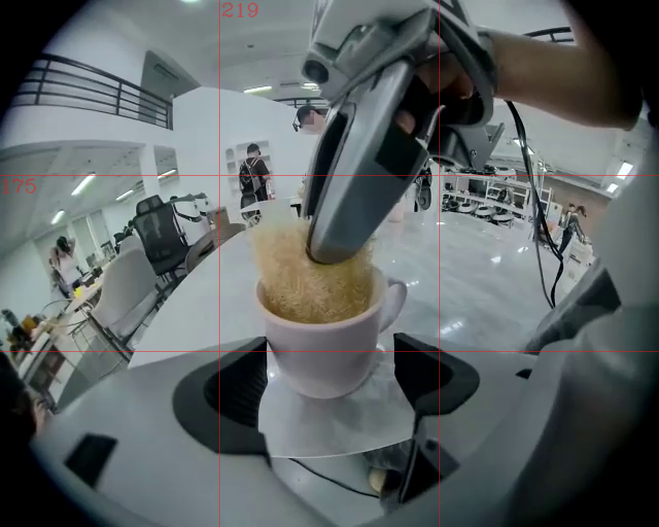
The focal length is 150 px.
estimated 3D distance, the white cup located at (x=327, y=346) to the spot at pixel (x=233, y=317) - 18 cm
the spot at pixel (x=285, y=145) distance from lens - 260 cm
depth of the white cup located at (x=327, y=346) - 7 cm
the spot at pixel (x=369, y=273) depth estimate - 10 cm
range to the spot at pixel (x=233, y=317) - 18 cm
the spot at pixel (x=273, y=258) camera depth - 9 cm
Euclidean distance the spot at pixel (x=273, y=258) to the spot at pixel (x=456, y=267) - 33 cm
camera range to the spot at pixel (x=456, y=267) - 26 cm
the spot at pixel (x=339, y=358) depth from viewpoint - 8 cm
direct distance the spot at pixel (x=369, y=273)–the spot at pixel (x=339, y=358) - 5 cm
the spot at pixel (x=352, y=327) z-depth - 7 cm
